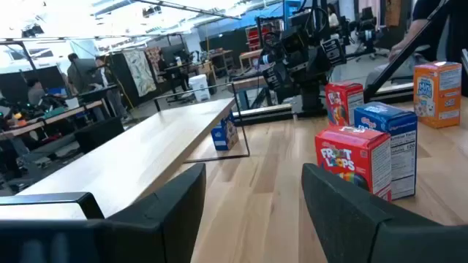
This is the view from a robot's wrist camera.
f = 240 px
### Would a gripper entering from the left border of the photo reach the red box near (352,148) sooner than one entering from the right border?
no

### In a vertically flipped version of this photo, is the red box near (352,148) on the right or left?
right

